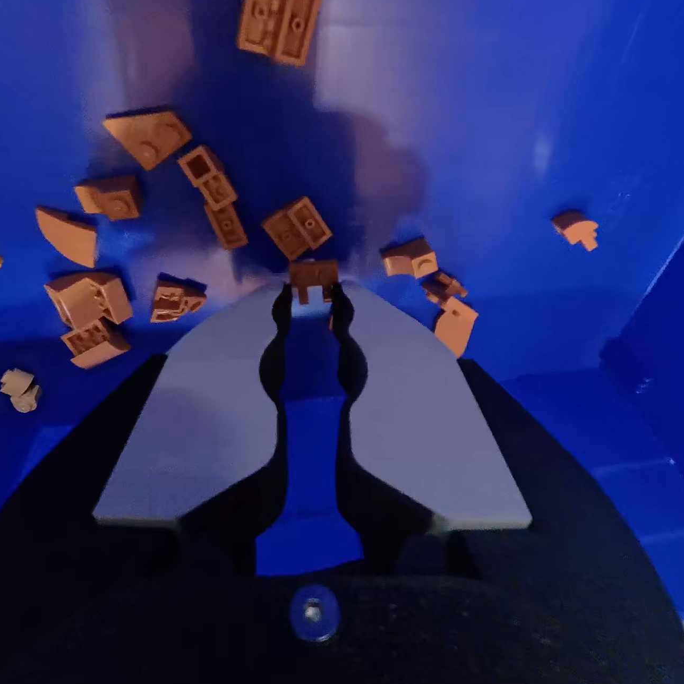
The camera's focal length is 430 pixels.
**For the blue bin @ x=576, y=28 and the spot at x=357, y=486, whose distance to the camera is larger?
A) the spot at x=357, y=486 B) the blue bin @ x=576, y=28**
B

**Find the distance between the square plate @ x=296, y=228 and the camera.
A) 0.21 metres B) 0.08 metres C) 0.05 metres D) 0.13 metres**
D

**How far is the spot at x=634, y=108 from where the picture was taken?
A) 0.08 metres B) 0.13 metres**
B

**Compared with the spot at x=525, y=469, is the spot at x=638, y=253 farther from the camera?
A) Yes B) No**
A

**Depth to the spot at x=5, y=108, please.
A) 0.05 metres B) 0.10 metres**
B

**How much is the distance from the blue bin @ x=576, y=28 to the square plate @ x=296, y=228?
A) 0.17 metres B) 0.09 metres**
B

